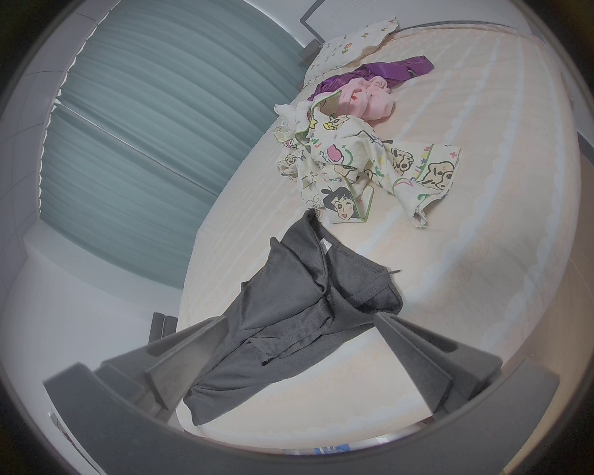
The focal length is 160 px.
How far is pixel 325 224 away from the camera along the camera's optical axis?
0.788 feet

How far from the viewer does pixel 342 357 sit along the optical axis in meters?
0.137

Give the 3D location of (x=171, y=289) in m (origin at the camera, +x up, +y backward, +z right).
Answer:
(-0.766, -1.935, -1.845)

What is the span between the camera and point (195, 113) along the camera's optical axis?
1.035m

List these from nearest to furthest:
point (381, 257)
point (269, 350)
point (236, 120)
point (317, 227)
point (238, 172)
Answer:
point (381, 257) → point (269, 350) → point (317, 227) → point (238, 172) → point (236, 120)

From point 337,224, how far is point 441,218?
0.131 m

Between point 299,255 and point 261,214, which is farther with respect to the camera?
point 261,214

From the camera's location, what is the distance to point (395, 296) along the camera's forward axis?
12.6 centimetres

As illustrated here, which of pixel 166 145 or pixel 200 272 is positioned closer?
pixel 200 272

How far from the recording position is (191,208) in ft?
5.028

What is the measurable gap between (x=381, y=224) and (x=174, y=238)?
2.150m

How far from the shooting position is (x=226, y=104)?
108.4 centimetres

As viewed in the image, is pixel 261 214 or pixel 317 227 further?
pixel 261 214

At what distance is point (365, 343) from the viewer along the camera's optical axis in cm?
13.0

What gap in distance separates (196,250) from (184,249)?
107.8 centimetres

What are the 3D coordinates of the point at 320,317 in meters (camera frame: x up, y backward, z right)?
(-0.083, -0.155, 0.025)

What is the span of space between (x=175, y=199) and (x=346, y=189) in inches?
72.09

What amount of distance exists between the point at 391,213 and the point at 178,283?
270.2 centimetres

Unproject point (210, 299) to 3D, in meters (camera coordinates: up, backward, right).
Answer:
(-0.191, -0.447, -0.268)

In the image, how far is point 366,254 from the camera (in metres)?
0.173

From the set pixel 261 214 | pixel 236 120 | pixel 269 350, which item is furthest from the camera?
pixel 236 120

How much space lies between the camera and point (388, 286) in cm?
13.3

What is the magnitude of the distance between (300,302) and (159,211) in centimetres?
195.7
